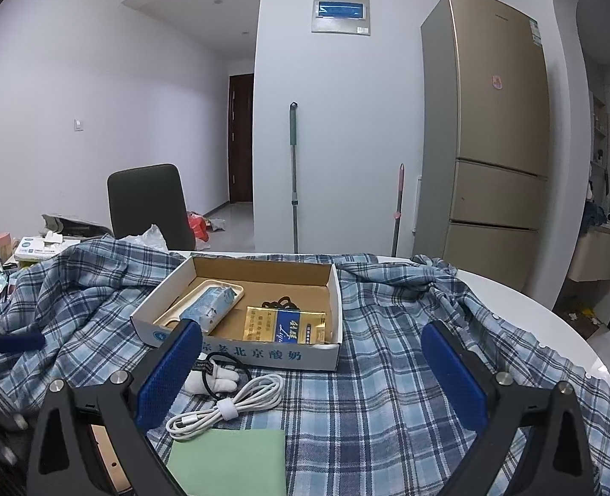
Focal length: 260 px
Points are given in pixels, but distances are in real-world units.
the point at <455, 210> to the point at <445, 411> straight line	0.905 metres
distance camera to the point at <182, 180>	2.780 metres
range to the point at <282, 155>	1.382 metres
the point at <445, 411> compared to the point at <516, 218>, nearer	the point at <445, 411>
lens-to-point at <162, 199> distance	1.028 metres
